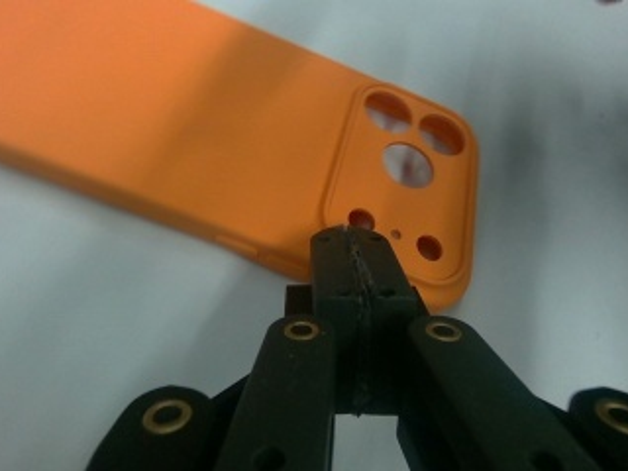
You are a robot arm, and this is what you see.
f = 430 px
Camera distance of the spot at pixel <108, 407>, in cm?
9.1 centimetres
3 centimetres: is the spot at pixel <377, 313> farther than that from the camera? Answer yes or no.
yes
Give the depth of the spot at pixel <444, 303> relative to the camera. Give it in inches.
4.3 inches
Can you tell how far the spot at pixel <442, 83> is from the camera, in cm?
17.4 centimetres
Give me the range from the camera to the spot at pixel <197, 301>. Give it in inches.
4.2 inches
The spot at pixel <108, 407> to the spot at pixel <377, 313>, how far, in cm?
6.4 centimetres
